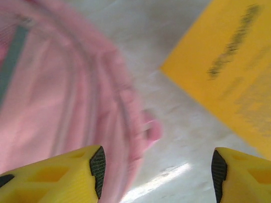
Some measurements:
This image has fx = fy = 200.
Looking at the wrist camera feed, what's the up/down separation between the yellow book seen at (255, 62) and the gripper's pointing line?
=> 0.5 centimetres up
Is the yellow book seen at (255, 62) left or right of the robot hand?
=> right
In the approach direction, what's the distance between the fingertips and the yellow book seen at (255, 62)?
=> approximately 11.8 centimetres
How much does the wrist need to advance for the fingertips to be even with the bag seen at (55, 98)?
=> approximately 8.2 centimetres
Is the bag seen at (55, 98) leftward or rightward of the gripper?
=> left
